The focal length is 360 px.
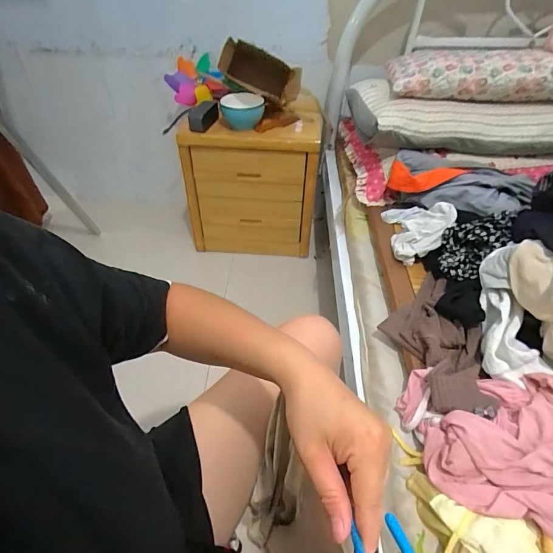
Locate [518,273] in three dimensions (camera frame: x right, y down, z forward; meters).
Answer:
(0.407, -0.006, 0.603)

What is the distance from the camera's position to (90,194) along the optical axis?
5.965 ft

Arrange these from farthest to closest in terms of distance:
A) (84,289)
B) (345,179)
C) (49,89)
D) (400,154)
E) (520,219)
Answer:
(49,89) → (345,179) → (400,154) → (520,219) → (84,289)

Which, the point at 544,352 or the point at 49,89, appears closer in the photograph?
the point at 544,352

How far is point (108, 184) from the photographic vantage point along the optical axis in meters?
1.807

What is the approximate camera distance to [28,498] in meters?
0.197

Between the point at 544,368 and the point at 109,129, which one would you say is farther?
the point at 109,129

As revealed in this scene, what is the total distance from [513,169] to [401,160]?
0.336 m

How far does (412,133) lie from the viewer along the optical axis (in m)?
0.918

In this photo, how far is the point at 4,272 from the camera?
0.226m

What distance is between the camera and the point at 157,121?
1.513 m

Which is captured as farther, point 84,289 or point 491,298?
point 491,298

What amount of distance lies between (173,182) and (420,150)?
45.60 inches

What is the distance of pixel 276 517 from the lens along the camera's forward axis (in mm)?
636

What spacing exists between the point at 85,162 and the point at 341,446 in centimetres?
190.4

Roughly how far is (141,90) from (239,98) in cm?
50.0

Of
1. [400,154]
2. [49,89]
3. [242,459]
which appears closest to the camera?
[242,459]

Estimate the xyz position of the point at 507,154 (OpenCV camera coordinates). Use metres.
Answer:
(0.632, -0.334, 0.981)

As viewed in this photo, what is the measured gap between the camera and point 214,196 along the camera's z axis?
4.055 feet

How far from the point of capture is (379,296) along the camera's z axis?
77.5 centimetres

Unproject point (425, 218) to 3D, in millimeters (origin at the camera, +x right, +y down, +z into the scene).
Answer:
(340, -133, 819)

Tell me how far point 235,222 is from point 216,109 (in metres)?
0.381

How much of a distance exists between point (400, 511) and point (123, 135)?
1710 millimetres
